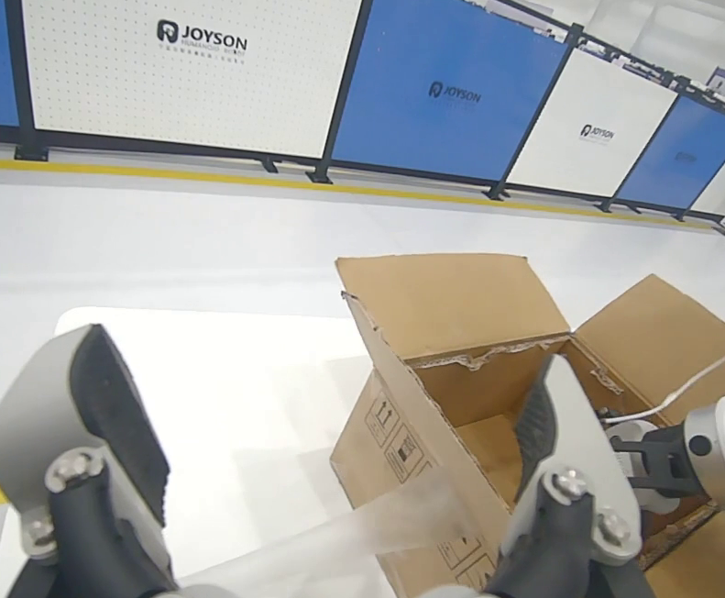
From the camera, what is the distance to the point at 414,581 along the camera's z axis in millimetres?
361

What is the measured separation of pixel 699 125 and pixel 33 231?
4.709m

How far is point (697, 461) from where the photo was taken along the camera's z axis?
31.6 cm

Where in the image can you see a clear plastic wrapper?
[362, 532]

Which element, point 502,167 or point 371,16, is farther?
point 502,167

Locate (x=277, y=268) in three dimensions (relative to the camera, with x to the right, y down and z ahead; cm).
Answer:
(-36.0, -13.1, 186.2)

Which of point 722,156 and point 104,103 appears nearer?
point 104,103

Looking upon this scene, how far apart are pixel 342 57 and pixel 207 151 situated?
852 mm

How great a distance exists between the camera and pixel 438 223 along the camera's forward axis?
2.713 m

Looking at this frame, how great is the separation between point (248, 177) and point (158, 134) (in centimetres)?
50.5

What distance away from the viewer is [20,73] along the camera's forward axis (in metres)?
1.749

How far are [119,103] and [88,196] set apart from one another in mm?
500

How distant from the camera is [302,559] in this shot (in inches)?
14.56

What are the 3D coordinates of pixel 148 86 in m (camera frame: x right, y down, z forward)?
(-0.999, -0.994, 2.019)

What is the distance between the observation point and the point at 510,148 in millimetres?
3174

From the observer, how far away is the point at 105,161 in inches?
82.85

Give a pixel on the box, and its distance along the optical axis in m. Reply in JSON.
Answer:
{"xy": [464, 402], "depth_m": 0.532}

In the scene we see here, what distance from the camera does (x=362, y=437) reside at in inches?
16.75

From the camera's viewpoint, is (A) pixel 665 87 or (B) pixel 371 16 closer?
(B) pixel 371 16
